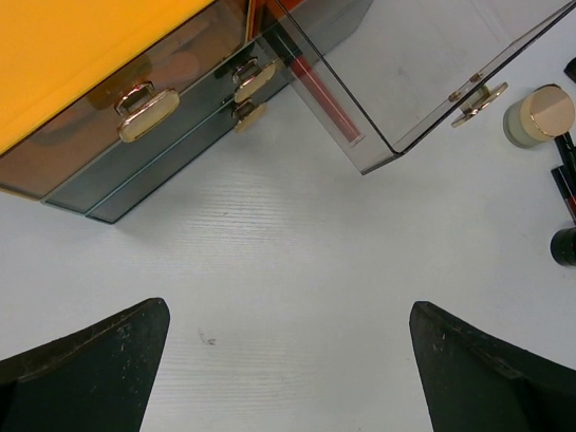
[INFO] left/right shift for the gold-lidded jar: 0.258 m to the right
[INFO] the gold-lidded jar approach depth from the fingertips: 0.319 m
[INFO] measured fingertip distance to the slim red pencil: 0.165 m
